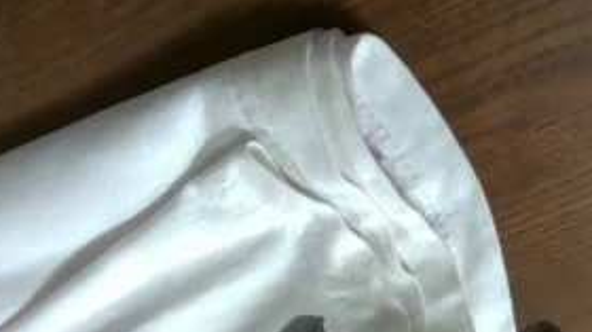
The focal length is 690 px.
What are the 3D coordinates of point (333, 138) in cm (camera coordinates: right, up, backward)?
(0.9, 0.6, -15.5)

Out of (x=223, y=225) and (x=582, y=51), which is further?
(x=223, y=225)

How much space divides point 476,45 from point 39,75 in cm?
11.0

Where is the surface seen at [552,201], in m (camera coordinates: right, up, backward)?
(0.067, -0.010, -0.173)

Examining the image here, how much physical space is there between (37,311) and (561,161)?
0.15m

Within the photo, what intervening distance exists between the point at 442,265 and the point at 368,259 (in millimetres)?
19

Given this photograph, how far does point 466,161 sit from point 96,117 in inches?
3.68

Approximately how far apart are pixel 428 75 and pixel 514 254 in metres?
0.06

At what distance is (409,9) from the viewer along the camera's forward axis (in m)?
0.15

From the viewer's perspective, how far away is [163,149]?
172mm

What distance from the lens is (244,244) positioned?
0.596 ft

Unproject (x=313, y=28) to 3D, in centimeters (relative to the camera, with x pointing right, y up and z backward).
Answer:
(0.5, 3.3, -16.3)

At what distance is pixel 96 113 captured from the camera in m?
0.19

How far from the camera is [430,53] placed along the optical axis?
0.16 metres

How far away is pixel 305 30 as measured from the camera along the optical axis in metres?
0.16

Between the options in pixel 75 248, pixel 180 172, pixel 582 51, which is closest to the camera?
pixel 582 51

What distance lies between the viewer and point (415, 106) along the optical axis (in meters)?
0.16

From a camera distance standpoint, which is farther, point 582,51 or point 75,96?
point 75,96

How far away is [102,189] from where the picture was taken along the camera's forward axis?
0.18 meters

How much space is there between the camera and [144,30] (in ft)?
0.57

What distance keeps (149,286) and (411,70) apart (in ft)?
0.30

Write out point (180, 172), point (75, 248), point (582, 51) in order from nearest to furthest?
point (582, 51), point (180, 172), point (75, 248)
